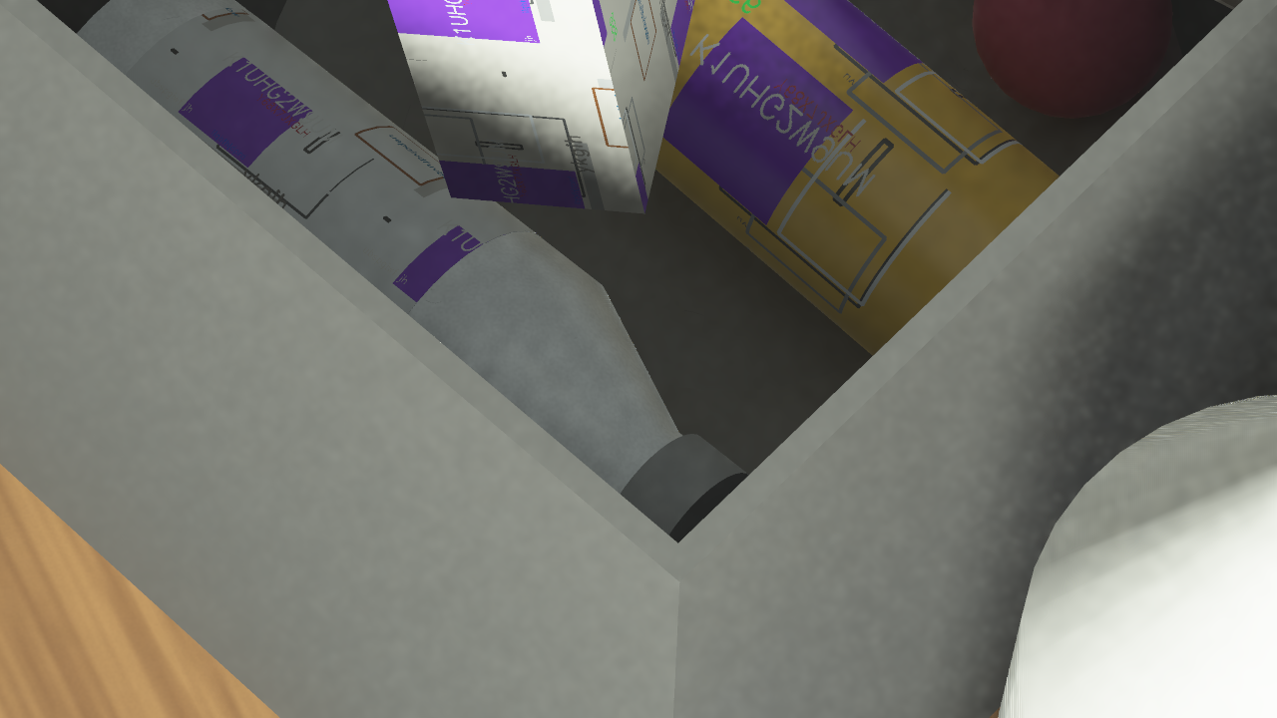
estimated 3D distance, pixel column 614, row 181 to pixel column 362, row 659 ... 10.1 cm.
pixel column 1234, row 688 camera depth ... 49.8 cm.
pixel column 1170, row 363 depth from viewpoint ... 70.5 cm.
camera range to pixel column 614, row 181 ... 68.8 cm.
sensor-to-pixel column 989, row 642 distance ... 73.8 cm.
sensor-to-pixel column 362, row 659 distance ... 70.6 cm.
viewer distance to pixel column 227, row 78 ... 76.6 cm.
